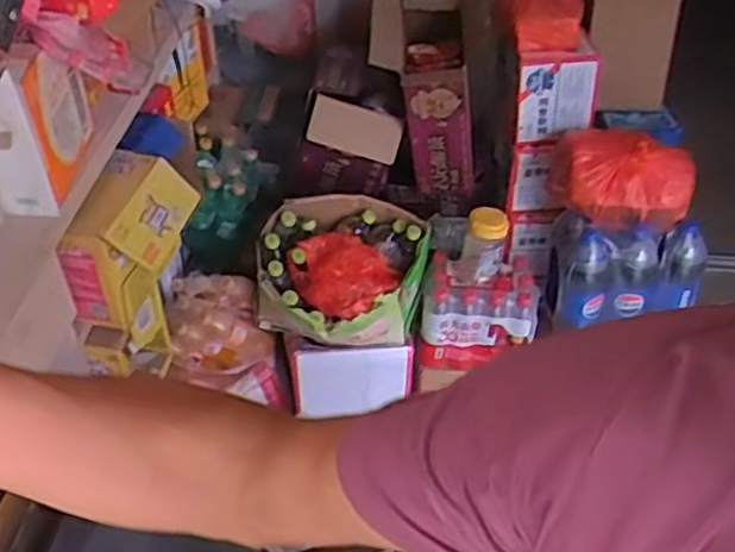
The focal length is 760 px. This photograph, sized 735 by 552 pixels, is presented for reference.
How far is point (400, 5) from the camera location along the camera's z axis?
1.817 meters

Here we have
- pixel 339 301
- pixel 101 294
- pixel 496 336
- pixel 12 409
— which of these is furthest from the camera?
pixel 496 336

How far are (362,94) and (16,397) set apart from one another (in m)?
1.612

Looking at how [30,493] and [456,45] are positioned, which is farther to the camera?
[456,45]

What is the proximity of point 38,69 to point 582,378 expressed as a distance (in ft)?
3.334

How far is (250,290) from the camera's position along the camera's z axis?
174.5 centimetres

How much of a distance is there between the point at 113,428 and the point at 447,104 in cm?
141.2

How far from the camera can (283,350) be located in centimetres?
177.7

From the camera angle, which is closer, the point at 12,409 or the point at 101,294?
the point at 12,409

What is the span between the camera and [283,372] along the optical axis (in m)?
1.806

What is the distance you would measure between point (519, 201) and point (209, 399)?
4.893 ft

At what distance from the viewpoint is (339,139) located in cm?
178.5

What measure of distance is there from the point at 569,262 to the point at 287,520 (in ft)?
4.339

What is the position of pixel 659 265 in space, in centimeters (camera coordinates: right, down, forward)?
(65.1, -2.3, 169.1)

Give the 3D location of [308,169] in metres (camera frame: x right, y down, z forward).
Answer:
(-0.149, -0.269, 1.918)

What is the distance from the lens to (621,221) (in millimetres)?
1674

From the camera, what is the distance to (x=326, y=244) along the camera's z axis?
1681 mm

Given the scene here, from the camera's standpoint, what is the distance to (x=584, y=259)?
1663 mm

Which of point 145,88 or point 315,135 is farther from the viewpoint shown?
point 315,135

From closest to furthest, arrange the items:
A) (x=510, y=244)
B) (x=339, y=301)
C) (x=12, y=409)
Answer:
(x=12, y=409)
(x=339, y=301)
(x=510, y=244)

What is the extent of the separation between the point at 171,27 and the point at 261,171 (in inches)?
17.97

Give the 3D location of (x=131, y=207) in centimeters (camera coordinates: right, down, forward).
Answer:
(-39.9, -11.5, 128.0)

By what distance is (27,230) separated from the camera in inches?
44.48
